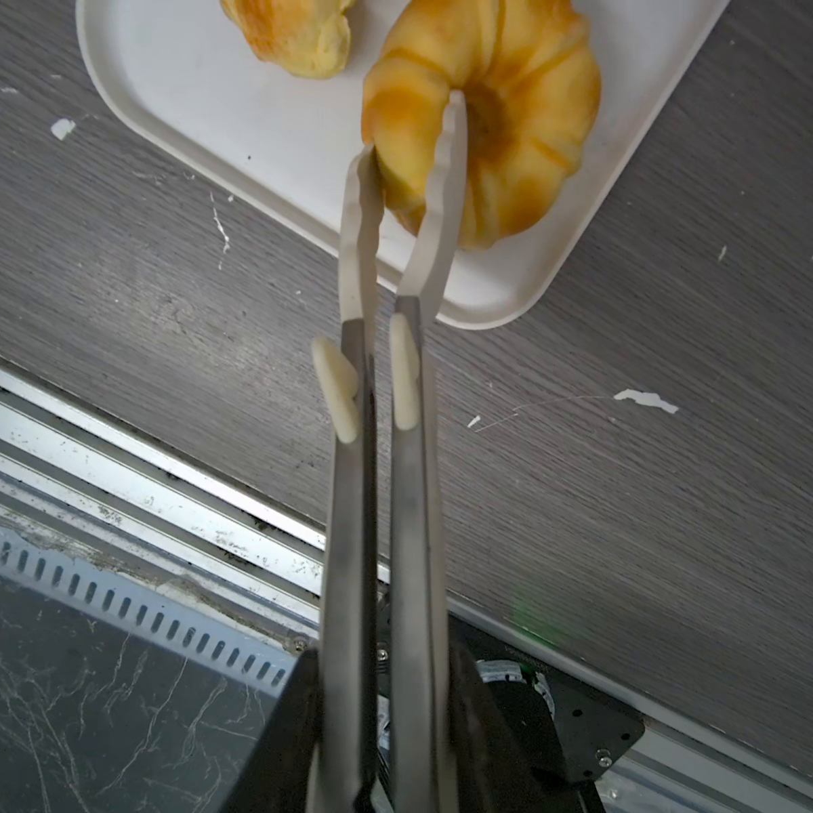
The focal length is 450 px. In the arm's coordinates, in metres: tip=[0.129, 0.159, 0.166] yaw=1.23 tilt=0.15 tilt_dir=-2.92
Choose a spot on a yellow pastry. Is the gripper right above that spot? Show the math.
Yellow pastry: pixel (509, 52)
Going straight down, the gripper lands at: (402, 406)
Offset right in the image: about 0.034 m
Offset up in the image: about 0.133 m
Image right, in the arm's axes = (cos(yaw), sin(yaw)) = (cos(1.23), sin(1.23)) = (0.334, 0.942)
Image up, in the arm's axes = (-sin(yaw), cos(yaw)) = (-0.942, 0.334)
Move = offset right * image right + offset up * image up = 0.034 * (0.334, 0.942) + 0.133 * (-0.942, 0.334) = (-0.114, 0.076) m
Target = tip + move = (0.129, 0.159) + (-0.114, 0.076) = (0.015, 0.235) m
Distance to move = sqrt((-0.114)^2 + 0.076^2) = 0.137 m
Lined up (within 0.02 m)? 0.137 >= 0.02, so no
